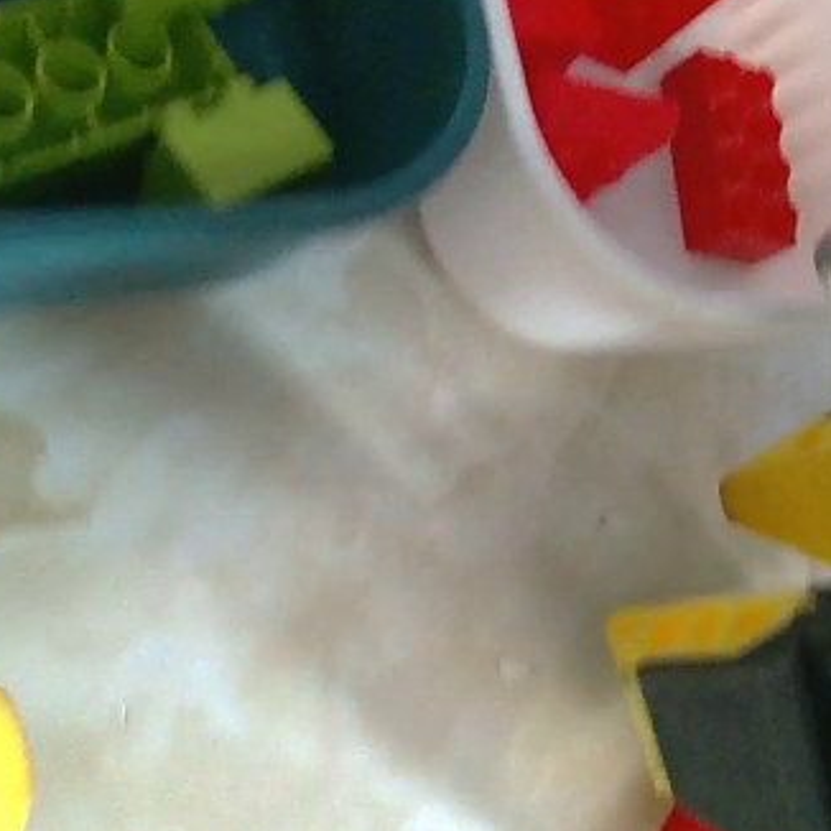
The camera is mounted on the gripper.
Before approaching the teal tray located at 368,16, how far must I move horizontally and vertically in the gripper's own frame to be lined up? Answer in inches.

Left: 1.5 inches, then up: 1.8 inches.

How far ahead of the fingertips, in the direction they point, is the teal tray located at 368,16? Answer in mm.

179 millimetres.

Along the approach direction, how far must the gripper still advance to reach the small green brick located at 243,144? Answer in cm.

13.7 centimetres.

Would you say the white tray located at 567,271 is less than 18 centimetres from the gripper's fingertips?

Yes.

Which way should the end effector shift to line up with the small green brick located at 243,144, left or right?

Left.

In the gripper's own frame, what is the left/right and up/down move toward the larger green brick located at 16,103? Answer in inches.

Left: 3.9 inches, then up: 1.4 inches.

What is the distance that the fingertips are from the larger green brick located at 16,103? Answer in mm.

166 millimetres.

